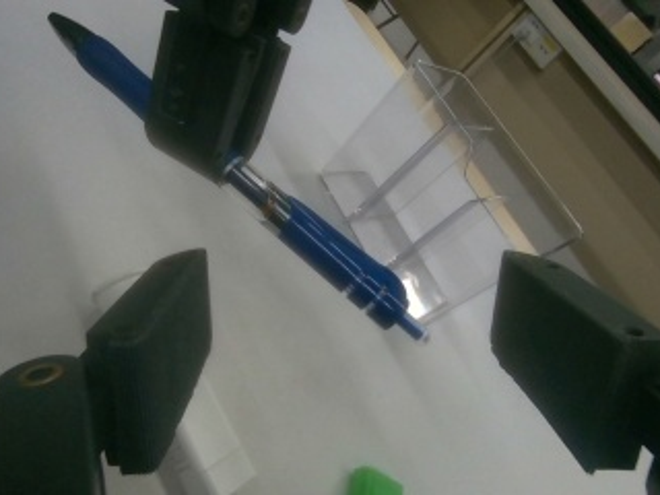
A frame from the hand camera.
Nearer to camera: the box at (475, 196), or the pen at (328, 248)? the pen
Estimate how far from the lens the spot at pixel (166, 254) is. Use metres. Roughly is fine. 0.21 metres
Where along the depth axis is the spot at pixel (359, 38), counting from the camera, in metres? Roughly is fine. 0.51 metres
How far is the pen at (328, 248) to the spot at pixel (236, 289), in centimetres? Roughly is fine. 10 centimetres
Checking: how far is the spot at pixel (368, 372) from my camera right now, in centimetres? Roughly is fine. 25 centimetres
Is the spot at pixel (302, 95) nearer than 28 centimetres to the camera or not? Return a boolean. false
